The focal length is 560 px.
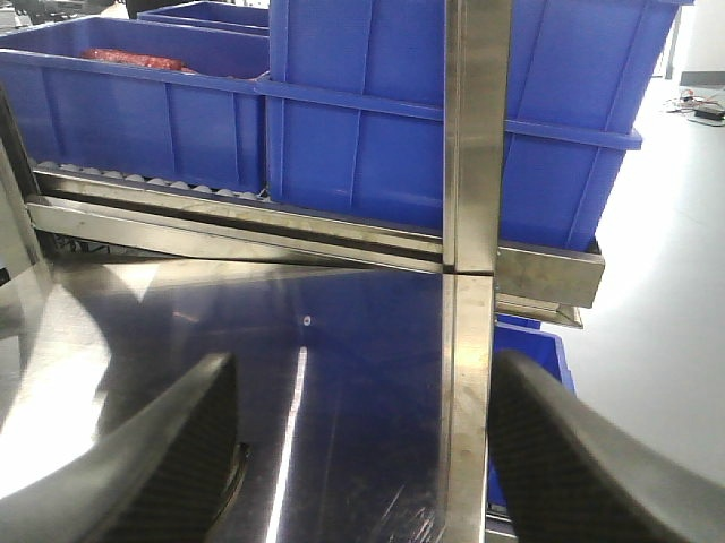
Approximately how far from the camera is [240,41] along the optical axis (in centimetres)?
106.0

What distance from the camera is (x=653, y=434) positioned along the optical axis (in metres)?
1.29

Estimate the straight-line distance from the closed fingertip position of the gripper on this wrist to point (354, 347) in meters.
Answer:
0.44

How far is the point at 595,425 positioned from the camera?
87 mm

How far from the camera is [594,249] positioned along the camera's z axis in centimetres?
71.5

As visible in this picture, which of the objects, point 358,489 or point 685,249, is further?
point 685,249

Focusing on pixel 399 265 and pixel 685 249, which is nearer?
pixel 399 265

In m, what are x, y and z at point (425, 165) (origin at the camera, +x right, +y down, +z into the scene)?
(0.080, -0.111, 0.717)

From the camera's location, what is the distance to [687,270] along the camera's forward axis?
181.3cm

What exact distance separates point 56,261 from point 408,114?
50.1 cm

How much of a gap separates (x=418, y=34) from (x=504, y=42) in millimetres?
129

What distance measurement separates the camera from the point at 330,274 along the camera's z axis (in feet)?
2.25

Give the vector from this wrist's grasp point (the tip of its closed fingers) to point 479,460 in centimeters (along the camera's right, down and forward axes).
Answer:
(8.7, 12.6, 30.2)

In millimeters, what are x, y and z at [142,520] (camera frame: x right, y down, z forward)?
(-28, 34, 71)

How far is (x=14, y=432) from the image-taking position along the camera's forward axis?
0.47 metres

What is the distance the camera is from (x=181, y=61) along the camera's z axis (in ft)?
3.60

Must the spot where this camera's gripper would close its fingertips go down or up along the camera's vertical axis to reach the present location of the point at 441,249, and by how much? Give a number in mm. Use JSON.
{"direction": "up", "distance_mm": 34}

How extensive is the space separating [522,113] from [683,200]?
1882 mm

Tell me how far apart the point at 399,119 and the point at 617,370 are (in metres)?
1.10

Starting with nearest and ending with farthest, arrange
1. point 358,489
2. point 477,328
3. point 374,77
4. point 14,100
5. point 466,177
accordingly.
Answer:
point 358,489
point 477,328
point 466,177
point 374,77
point 14,100

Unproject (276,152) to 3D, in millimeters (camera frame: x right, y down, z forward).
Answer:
(-116, -136, 759)

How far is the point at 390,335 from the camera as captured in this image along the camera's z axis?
569 mm

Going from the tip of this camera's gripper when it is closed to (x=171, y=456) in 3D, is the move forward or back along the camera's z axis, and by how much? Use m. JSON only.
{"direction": "back", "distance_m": 0.038}

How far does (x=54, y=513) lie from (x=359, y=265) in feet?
2.14

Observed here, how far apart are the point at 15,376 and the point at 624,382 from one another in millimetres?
1353

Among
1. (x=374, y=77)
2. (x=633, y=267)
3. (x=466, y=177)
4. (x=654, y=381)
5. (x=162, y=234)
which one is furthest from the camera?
(x=633, y=267)

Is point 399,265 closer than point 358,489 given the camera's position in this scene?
No
